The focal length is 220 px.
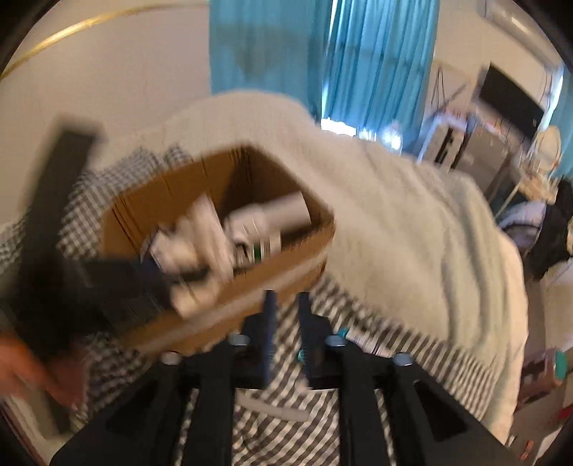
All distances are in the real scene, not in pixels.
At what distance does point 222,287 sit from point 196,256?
3.8 cm

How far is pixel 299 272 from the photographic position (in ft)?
0.828

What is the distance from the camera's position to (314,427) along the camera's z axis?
0.690ft

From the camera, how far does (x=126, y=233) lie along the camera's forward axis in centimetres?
28.4

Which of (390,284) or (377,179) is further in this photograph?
(377,179)

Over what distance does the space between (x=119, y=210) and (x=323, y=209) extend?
0.298 meters

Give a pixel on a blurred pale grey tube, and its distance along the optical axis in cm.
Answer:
[272, 407], 21.7 cm

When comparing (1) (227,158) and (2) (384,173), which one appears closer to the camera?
(1) (227,158)

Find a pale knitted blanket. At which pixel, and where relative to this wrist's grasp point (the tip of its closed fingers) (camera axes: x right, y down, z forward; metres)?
(412, 233), offset (0.267, -0.051, 0.289)

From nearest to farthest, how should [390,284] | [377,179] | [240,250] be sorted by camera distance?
[240,250] < [390,284] < [377,179]

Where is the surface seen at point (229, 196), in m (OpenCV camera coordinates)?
(-0.100, -0.075, 0.367)

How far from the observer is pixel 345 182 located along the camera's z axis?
48.9 centimetres

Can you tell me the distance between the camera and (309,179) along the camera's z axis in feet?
1.594

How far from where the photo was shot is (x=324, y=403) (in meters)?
0.240

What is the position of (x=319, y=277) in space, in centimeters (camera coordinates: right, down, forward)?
(4.9, 5.6, 33.0)

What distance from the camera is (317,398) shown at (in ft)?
0.799

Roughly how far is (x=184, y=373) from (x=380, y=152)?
66.3cm

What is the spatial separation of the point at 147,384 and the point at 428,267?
45.9 cm

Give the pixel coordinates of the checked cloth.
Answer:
[287,445]

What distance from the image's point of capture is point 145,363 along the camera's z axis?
211 mm
